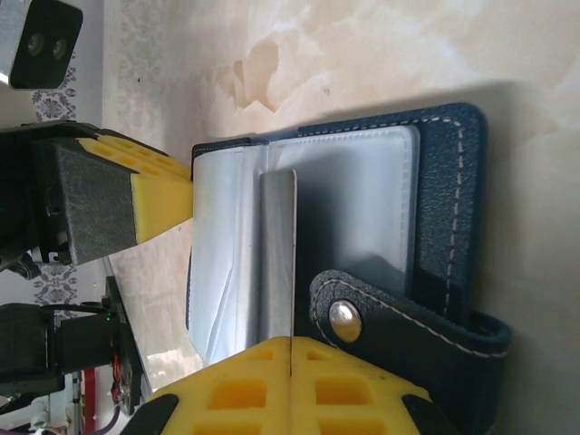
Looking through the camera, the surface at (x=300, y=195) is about 0.111 meters away.
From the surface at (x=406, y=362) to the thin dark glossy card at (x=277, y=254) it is 0.054 meters.
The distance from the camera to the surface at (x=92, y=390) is 0.765 meters.
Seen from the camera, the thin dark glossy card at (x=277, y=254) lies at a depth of 0.114 meters.
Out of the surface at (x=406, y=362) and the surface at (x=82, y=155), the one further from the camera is the surface at (x=82, y=155).
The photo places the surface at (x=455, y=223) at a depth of 0.070 meters.
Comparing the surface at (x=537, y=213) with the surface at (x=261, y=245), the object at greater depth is the surface at (x=261, y=245).
